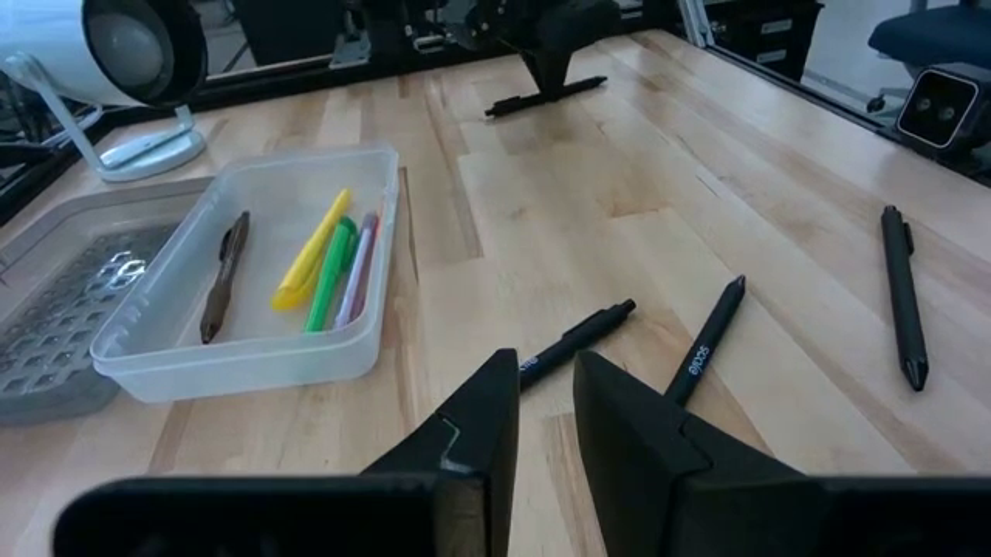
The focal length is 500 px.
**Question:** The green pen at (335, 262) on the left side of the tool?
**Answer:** Yep.

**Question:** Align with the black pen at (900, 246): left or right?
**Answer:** Right.

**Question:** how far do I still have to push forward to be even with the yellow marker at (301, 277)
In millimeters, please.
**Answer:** 203 millimeters.

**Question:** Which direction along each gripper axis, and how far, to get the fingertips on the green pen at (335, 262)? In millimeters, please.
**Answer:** 118 millimeters to the left / 44 millimeters down / 215 millimeters forward.

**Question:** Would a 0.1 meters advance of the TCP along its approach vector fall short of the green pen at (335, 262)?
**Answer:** Yep.

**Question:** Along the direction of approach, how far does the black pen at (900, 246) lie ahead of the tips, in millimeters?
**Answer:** 176 millimeters.

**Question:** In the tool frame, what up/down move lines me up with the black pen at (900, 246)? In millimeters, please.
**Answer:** 21 millimeters down.

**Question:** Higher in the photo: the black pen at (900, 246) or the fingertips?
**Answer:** The black pen at (900, 246).

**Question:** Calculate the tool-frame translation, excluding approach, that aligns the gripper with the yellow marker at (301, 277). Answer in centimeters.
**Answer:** 13.7 centimeters to the left / 5.0 centimeters down.

